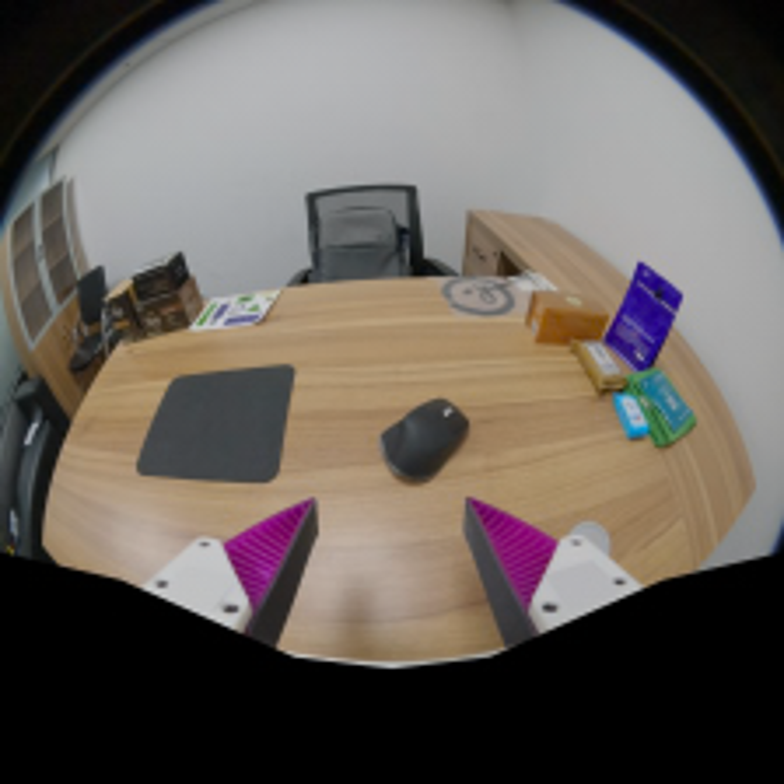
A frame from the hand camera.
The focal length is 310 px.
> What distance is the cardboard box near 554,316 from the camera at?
47.1 centimetres
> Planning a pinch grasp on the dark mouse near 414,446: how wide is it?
7.2 centimetres
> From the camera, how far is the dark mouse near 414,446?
32.9 centimetres
